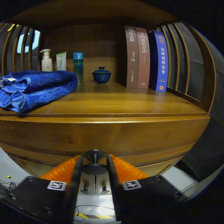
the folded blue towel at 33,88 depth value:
5.2 inches
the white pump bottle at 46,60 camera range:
11.0 inches
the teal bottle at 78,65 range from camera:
12.7 inches
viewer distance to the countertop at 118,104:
6.5 inches
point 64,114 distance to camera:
4.8 inches
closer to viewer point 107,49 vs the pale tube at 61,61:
The pale tube at 61,61
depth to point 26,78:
4.7 inches
